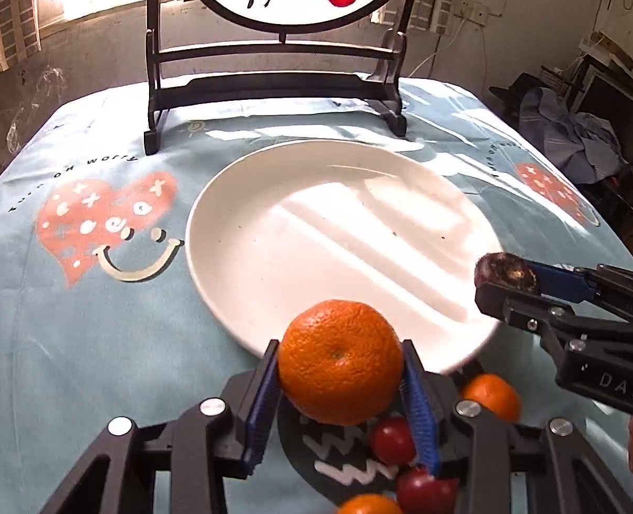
Query: For this image, determine the depth of the round painted screen seen at [282, 73].
[1] 40.0 cm
[2] 84.8 cm
Result: [1]
Query: How far is pixel [303, 481] from where the picture was taken?
[1] 9.8 cm
[2] 15.1 cm
[3] 6.4 cm
Result: [2]
Query: I need to know which of pixel [484, 380] and pixel [460, 328] is farther from the camera.
[1] pixel [460, 328]
[2] pixel [484, 380]
Result: [1]
